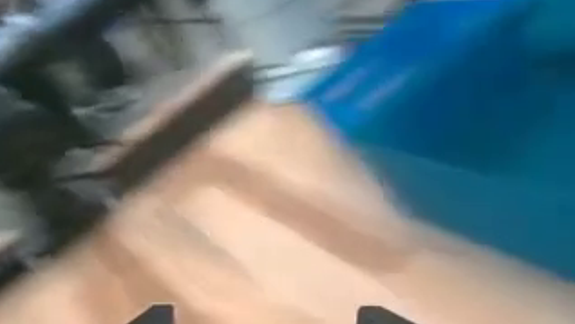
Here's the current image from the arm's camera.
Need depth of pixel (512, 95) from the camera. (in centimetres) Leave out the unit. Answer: 47.5
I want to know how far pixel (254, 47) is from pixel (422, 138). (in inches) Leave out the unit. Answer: 10.4
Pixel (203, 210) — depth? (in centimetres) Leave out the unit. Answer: 55.0
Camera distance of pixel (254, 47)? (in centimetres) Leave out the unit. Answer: 64.4
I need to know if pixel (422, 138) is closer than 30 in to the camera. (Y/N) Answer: Y
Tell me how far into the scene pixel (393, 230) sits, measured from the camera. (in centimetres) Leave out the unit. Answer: 41.4
